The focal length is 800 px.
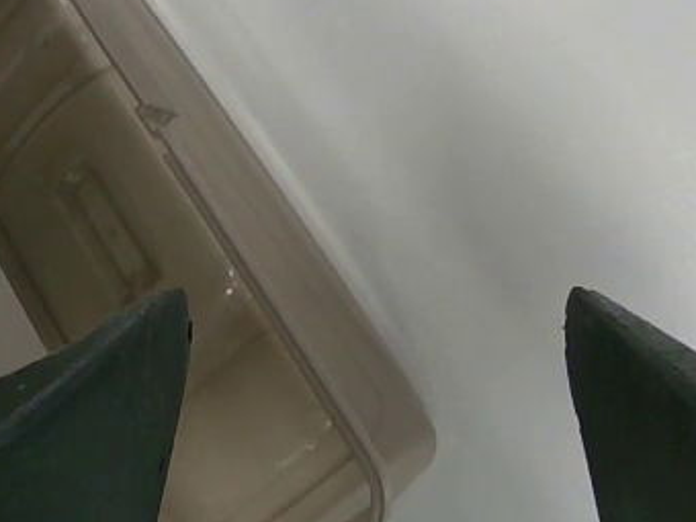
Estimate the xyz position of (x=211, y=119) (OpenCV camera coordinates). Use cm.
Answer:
(-6.8, -7.0, 39.8)

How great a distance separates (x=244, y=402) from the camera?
404mm

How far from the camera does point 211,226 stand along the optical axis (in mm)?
289

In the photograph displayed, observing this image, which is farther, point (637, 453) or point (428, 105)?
point (428, 105)

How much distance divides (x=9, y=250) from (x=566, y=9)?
0.335 m

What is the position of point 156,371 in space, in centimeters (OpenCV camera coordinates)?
(-3.1, 1.8, 13.2)

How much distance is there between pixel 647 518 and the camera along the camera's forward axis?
0.105 metres

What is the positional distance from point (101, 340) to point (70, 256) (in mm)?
358

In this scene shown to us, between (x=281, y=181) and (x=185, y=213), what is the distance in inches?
2.28

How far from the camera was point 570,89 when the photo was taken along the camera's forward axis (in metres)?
0.340

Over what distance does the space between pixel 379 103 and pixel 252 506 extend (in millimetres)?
206

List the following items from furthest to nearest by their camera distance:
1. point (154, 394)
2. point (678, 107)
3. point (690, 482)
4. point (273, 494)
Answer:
point (273, 494), point (678, 107), point (154, 394), point (690, 482)

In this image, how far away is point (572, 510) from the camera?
0.338m

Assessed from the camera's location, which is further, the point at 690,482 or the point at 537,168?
the point at 537,168

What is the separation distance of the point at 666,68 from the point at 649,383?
0.845ft

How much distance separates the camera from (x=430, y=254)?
0.366 m

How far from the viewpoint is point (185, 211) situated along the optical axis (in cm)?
42.1

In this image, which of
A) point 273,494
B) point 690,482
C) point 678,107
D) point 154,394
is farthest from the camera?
point 273,494

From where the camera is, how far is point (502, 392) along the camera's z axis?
35.1 cm

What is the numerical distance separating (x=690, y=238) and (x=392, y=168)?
13.6cm

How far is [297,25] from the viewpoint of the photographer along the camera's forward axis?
398mm

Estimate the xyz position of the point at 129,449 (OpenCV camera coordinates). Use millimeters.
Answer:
(-32, 27, 120)

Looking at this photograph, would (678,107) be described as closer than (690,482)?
No
